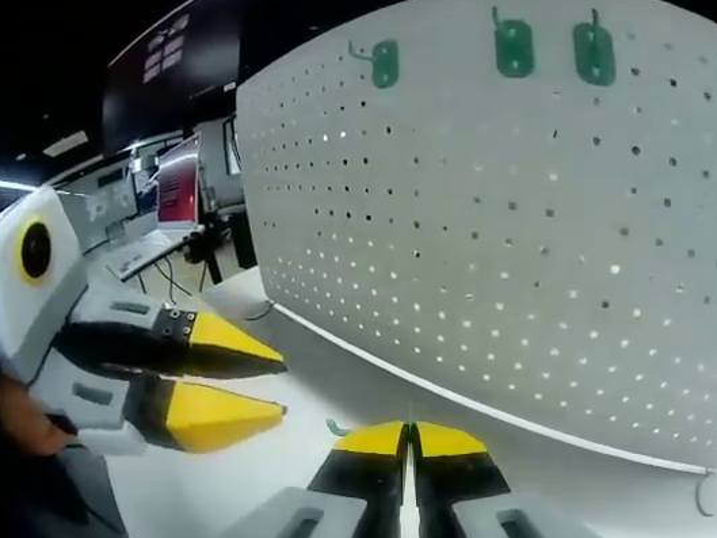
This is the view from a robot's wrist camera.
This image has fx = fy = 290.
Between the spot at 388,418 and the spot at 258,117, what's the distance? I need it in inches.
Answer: 15.8 inches
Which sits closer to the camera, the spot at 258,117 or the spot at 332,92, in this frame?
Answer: the spot at 332,92
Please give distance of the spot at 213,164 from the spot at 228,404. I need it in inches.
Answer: 224.0 inches
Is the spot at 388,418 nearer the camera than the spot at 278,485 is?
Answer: no
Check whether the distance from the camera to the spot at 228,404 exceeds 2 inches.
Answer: yes
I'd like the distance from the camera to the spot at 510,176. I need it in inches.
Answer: 6.3 inches
